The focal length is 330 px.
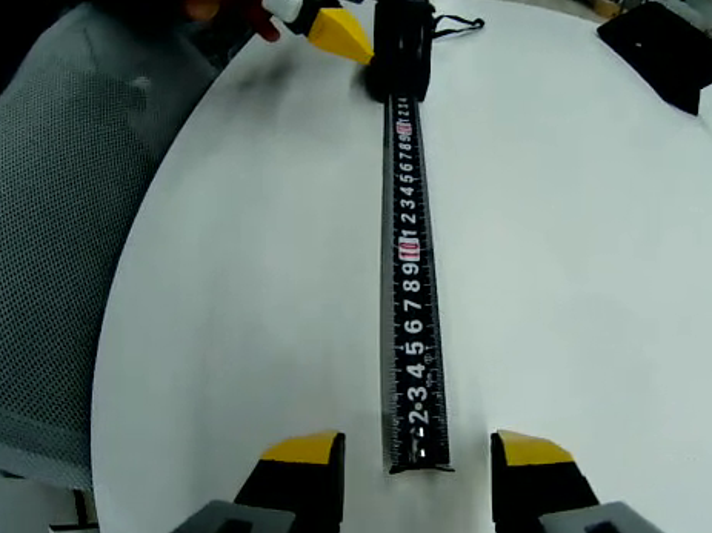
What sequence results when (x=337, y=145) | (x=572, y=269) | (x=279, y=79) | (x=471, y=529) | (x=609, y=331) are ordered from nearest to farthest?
1. (x=471, y=529)
2. (x=609, y=331)
3. (x=572, y=269)
4. (x=337, y=145)
5. (x=279, y=79)

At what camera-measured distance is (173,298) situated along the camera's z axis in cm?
18.2

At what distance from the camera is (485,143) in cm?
20.8

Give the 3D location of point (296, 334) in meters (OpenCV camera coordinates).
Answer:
(-0.031, 0.034, 0.161)

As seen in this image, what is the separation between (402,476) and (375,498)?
0.02m

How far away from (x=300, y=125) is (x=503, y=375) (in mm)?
226

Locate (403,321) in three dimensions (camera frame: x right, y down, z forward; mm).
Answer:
(20, 24, 139)

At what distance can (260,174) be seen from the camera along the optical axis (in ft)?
0.72

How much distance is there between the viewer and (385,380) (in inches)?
5.59

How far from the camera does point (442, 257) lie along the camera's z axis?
0.557 ft

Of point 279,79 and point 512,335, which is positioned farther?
point 279,79

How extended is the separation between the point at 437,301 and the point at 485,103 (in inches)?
7.45

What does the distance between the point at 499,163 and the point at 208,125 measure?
25.6 centimetres

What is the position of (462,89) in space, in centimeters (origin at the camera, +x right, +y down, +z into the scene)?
(8.7, -15.7, 24.5)

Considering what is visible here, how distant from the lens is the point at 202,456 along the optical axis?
136 mm

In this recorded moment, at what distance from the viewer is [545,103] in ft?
0.76

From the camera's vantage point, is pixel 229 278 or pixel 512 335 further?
pixel 229 278

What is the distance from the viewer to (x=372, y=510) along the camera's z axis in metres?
0.12

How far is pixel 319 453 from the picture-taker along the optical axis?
8.5cm

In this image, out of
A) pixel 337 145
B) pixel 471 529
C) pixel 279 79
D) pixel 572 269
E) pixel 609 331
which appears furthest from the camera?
pixel 279 79

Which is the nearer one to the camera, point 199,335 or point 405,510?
point 405,510

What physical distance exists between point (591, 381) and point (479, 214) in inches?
4.51

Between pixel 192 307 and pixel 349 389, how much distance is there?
0.343 ft
